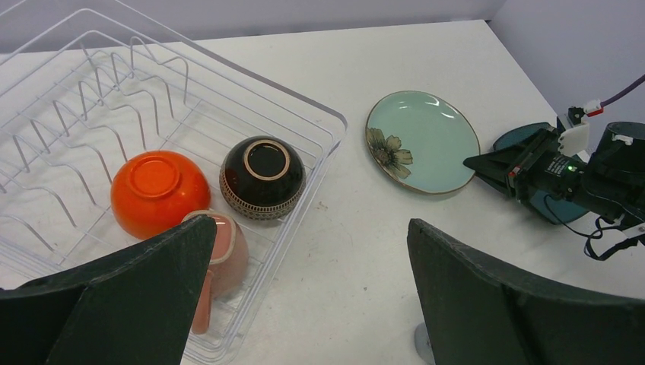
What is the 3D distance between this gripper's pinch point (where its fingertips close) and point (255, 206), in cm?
25.4

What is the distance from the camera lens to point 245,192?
388mm

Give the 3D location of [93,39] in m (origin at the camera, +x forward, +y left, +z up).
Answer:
(0.500, 0.350, 0.226)

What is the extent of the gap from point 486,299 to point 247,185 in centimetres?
33.3

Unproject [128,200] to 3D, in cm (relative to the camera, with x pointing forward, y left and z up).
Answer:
(34.2, 20.0, -1.4)

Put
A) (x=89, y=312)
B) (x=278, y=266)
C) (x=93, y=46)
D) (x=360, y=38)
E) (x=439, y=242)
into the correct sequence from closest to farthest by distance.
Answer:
(x=89, y=312) < (x=439, y=242) < (x=278, y=266) < (x=93, y=46) < (x=360, y=38)

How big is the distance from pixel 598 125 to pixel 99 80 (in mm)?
921

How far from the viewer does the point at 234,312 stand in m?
0.391

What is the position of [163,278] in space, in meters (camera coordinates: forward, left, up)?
(0.104, 0.050, -0.029)

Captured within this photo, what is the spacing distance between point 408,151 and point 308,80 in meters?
0.215

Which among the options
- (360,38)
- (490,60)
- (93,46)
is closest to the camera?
(93,46)

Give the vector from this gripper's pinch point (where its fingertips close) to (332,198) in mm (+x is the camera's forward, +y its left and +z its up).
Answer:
(339, -22, 0)

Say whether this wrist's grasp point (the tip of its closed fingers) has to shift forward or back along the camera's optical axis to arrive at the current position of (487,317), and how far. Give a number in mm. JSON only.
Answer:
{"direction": "back", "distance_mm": 72}

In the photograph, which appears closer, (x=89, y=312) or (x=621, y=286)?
(x=89, y=312)

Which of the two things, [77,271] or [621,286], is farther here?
[621,286]

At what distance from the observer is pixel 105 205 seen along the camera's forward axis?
411 mm

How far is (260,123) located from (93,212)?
0.836ft

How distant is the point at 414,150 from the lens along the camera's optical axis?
1.829 feet

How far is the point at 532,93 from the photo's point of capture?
2.333ft

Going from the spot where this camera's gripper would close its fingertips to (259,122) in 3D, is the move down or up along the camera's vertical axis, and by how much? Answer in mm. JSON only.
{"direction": "up", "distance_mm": 117}

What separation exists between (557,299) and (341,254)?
1.319 feet

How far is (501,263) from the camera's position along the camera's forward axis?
93 mm

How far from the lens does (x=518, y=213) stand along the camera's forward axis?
55.4 cm

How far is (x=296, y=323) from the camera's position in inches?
15.80

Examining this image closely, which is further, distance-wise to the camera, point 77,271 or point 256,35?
point 256,35

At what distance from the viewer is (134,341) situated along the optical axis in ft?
0.289

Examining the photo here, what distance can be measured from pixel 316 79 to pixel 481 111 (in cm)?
33.4
